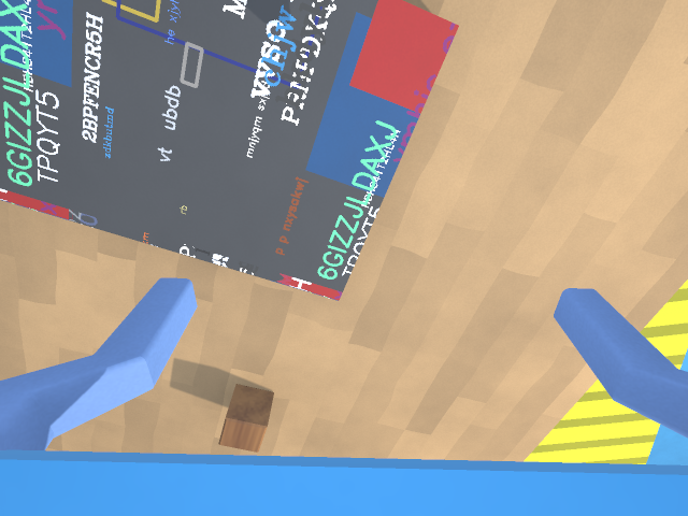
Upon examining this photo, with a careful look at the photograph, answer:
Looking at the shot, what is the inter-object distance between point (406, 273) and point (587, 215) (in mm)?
89

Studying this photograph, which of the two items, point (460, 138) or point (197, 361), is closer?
point (460, 138)

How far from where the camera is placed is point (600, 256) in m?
0.19

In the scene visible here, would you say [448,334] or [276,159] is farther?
[448,334]

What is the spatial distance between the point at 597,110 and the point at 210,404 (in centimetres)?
26.0

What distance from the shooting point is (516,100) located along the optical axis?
0.16 m

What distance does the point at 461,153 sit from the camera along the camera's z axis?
16.9cm

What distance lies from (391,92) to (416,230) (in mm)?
66

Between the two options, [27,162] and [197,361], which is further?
[197,361]

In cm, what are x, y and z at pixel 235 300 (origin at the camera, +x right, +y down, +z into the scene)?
(-5.8, 2.3, 20.8)

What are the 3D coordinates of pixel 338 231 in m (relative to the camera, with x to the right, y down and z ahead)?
(-0.003, -0.012, 0.175)

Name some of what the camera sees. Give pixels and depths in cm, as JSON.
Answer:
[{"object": "book", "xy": [217, 123], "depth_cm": 15.3}, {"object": "block", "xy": [246, 418], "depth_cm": 21.9}]

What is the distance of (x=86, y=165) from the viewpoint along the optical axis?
161 millimetres

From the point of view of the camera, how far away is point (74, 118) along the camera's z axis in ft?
0.50

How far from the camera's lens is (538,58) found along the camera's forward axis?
152mm

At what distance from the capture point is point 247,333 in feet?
0.72

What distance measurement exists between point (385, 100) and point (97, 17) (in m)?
0.10

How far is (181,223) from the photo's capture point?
0.17 m
